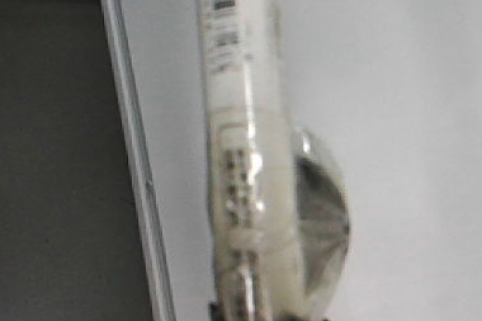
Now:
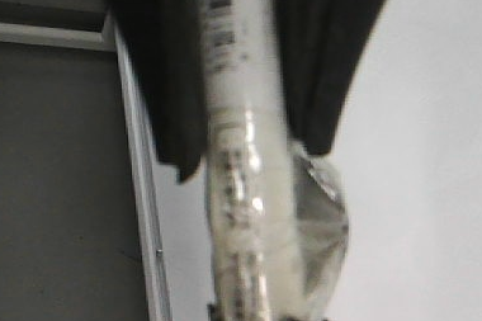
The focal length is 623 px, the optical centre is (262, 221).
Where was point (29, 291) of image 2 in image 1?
[33, 241]
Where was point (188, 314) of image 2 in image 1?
[177, 245]
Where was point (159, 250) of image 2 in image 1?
[149, 182]
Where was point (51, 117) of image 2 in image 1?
[46, 65]
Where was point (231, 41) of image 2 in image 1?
moved
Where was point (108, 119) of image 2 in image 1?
[104, 66]
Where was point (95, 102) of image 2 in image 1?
[90, 48]
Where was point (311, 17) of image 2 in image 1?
moved
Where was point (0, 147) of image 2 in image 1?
out of view
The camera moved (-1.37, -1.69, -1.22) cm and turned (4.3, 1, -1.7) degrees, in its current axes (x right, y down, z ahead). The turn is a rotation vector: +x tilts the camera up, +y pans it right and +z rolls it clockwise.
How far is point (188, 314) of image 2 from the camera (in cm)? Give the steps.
Same point in image 1: (177, 245)
Lens distortion: small
Without the rotation = (177, 245) rotated by (-4.3, -1, 1.7) degrees = (164, 289)
Parallax in y = 289 - 314 = -25 px
Pixels from centre = 289 - 221 = 68 px
Depth = (focal length * move down - pixels from centre * move ahead) / parallax = (623 * (-1.69) - 68 * (-1.22)) / (-25) = (-1052.87 - (-82.96)) / (-25) = -969.91 / (-25) = 38.8 cm
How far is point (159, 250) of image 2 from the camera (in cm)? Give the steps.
Same point in image 1: (149, 182)
Lens distortion: small
Without the rotation = (149, 182) rotated by (-4.3, -1, 1.7) degrees = (138, 225)
Parallax in y = 225 - 250 = -25 px
Pixels from centre = 225 - 221 = 4 px
Depth = (focal length * move down - pixels from centre * move ahead) / parallax = (623 * (-1.69) - 4 * (-1.22)) / (-25) = (-1052.87 - (-4.88)) / (-25) = -1047.99 / (-25) = 41.9 cm
